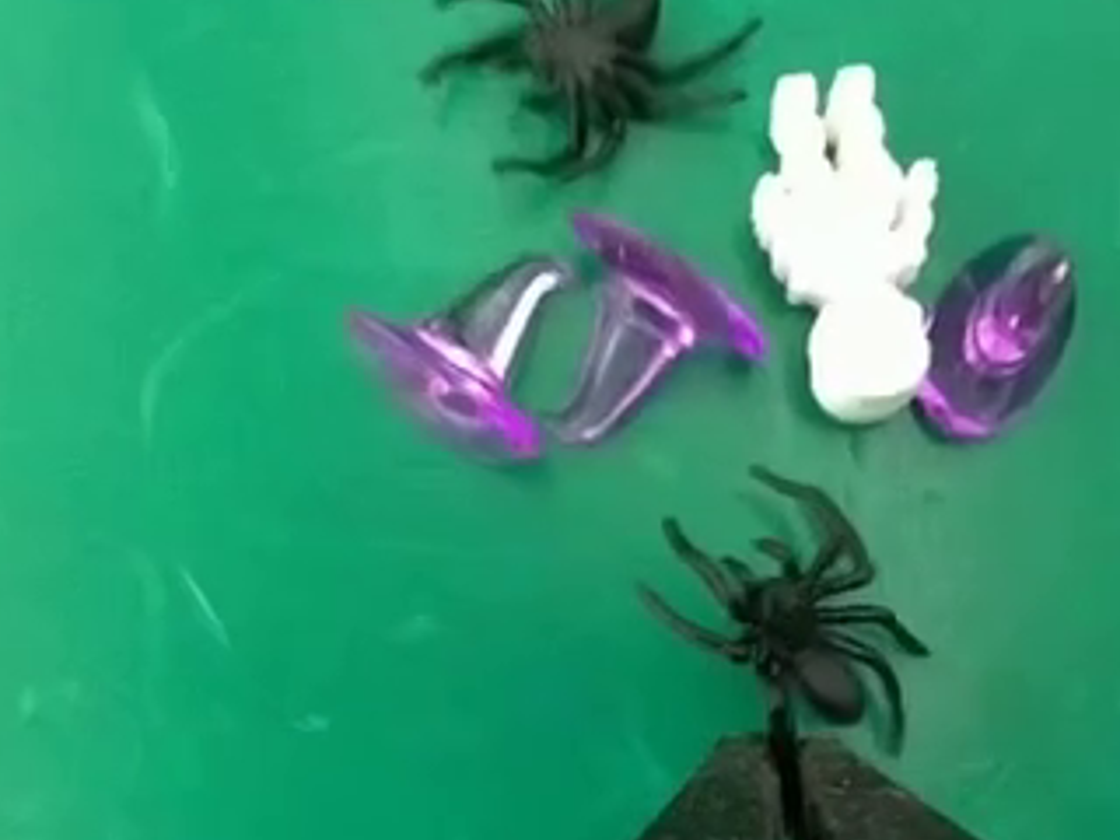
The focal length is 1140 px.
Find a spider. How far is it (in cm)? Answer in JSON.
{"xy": [792, 642], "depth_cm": 12.0}
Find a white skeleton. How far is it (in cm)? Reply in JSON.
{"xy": [838, 208], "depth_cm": 11.6}
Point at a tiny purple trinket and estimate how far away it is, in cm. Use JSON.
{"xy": [1002, 316], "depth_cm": 11.9}
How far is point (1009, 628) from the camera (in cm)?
12.1
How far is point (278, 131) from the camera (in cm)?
12.3
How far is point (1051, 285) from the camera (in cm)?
12.2
